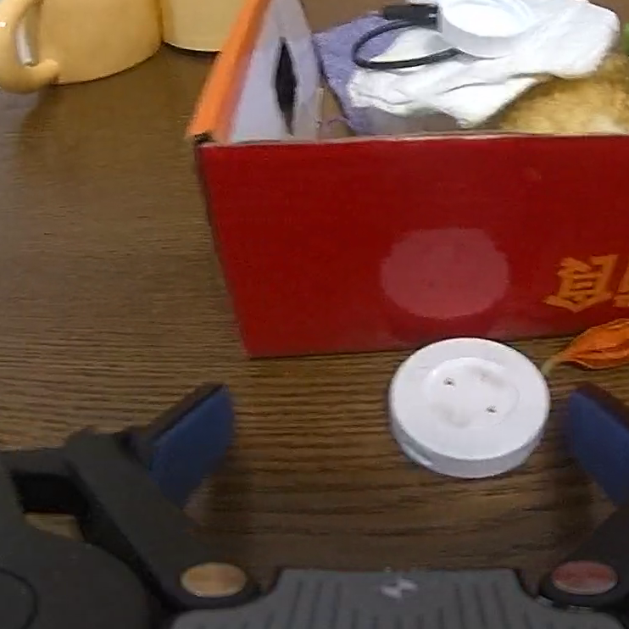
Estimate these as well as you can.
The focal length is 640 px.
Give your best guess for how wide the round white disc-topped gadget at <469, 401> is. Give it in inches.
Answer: 1.6 inches.
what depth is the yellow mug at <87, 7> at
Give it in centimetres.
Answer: 33.4 centimetres.
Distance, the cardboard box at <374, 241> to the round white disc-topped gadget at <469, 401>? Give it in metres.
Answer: 0.047 metres.
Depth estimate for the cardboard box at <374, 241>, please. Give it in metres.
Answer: 0.152 metres.
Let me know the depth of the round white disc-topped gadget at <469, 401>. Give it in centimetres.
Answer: 15.5 centimetres.
